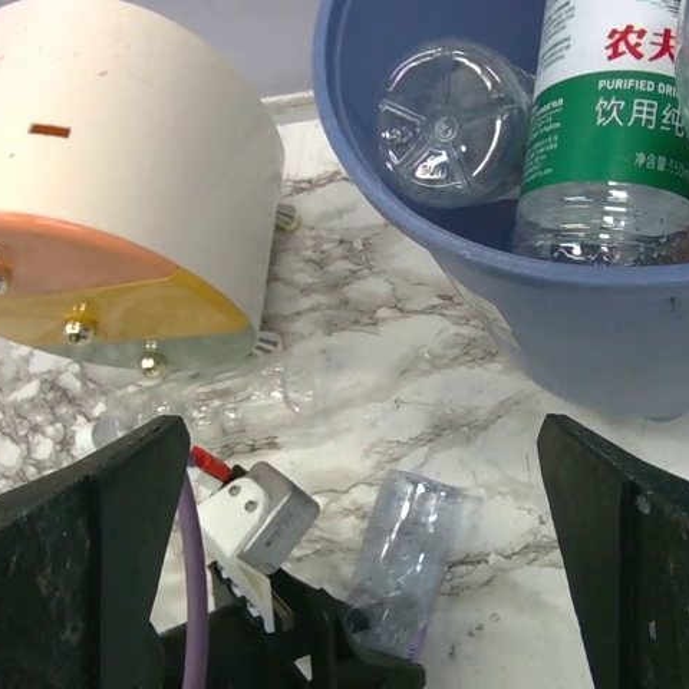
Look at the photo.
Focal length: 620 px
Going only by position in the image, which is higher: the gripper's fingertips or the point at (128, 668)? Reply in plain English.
In the image, the gripper's fingertips appear higher than the point at (128, 668).
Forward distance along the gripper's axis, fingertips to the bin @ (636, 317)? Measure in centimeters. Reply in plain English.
5.2 cm.
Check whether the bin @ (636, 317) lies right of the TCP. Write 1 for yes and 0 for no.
1
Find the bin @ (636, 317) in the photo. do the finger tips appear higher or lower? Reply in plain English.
The finger tips are lower in the photo.
